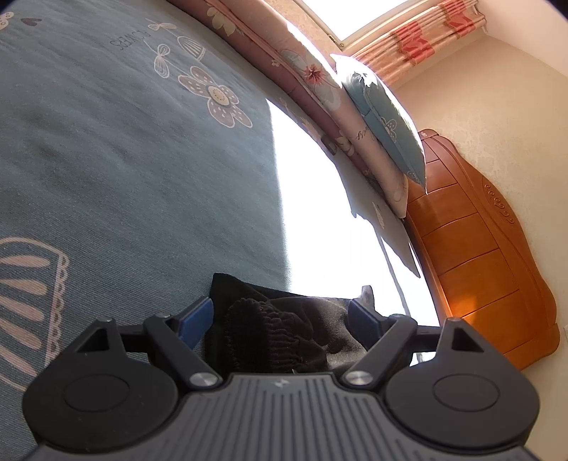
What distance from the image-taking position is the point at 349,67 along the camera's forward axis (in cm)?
89.1

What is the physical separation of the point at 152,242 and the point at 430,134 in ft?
6.95

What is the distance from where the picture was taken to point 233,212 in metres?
0.31

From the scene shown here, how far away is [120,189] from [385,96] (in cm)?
105.8

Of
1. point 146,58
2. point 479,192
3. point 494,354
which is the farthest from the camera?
point 479,192

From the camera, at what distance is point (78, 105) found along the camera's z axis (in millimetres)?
188

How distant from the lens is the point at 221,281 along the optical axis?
22.9cm

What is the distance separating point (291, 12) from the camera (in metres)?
1.67

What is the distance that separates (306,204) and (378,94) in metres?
0.73

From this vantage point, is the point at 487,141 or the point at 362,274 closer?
the point at 362,274

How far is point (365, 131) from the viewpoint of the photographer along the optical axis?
1006 millimetres

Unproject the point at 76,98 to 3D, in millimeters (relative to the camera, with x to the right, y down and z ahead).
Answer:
(-218, -151, 188)

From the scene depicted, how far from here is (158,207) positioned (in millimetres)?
230

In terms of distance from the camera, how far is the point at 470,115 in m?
1.53

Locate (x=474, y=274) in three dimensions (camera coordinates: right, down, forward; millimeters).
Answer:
(968, 171, 1062)

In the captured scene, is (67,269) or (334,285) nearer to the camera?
(67,269)

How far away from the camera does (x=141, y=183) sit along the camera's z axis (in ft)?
0.74

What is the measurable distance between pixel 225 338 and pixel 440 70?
2950 millimetres

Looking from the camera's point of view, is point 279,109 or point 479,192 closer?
point 279,109

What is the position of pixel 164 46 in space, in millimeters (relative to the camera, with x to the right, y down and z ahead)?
(-227, -377, 375)

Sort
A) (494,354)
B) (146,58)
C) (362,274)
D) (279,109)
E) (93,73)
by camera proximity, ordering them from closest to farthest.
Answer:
1. (494,354)
2. (93,73)
3. (146,58)
4. (362,274)
5. (279,109)

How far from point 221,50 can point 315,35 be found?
1.86 meters

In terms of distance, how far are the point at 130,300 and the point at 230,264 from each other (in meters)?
0.12
